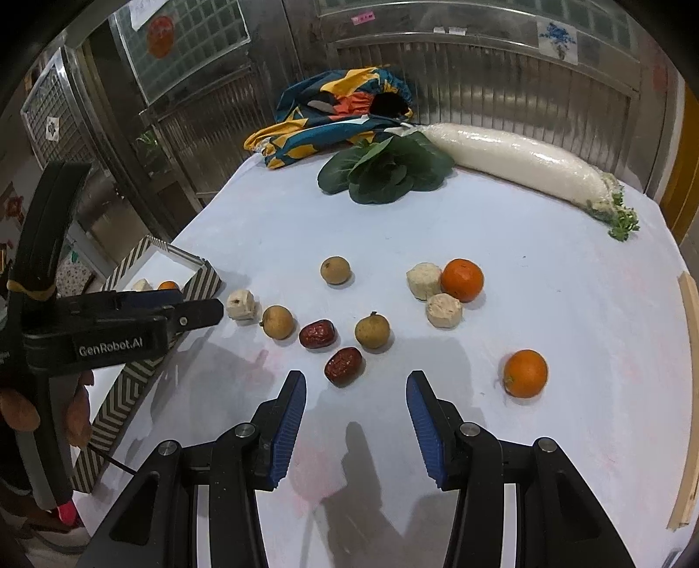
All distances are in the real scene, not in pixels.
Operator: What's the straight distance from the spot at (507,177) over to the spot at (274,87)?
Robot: I get 58.6 cm.
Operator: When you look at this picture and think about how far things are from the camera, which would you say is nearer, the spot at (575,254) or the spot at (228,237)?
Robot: Pretty sure it's the spot at (575,254).
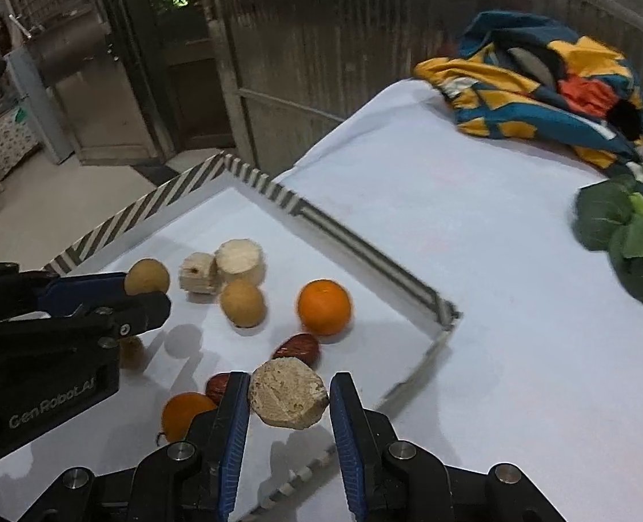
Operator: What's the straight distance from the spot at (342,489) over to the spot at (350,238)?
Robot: I get 14.1 cm.
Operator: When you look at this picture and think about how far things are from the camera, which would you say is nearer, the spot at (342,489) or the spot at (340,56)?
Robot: Pretty sure it's the spot at (342,489).
